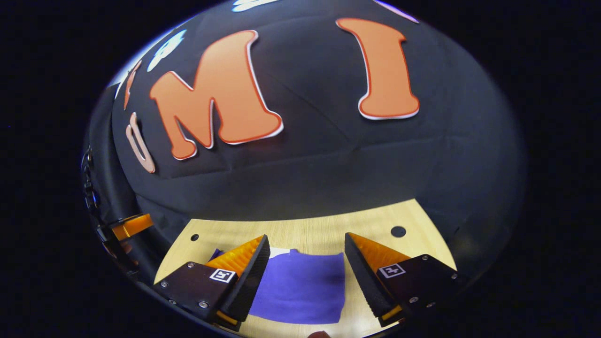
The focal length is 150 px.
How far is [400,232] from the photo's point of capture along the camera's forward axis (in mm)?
376

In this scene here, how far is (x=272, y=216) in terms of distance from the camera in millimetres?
536

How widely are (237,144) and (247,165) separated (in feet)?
0.215

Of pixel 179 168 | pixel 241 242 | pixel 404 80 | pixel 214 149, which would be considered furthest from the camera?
pixel 241 242

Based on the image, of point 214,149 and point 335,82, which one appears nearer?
point 335,82

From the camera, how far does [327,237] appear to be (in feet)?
1.462

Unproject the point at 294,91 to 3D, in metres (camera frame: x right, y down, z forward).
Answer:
(-0.013, -0.166, 0.234)

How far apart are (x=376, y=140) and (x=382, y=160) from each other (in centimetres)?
7.0

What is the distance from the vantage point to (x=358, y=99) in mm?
237

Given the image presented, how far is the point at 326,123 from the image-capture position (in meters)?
0.278

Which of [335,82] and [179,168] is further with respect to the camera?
[179,168]

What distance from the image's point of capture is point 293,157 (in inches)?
13.28

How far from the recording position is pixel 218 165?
1.169 ft

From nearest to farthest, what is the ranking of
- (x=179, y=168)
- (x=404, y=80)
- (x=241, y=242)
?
(x=404, y=80) → (x=179, y=168) → (x=241, y=242)

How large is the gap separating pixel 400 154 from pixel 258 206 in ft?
1.521

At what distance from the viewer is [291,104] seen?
252 mm

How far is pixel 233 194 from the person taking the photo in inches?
17.46

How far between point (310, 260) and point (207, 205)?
44.2cm

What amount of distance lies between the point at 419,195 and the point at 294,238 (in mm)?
504

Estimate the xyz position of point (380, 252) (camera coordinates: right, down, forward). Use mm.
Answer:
(61, 70, 91)

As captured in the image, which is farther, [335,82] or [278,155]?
[278,155]

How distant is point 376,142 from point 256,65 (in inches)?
12.05

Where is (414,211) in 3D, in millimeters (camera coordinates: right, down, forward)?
(418, 157, 429)
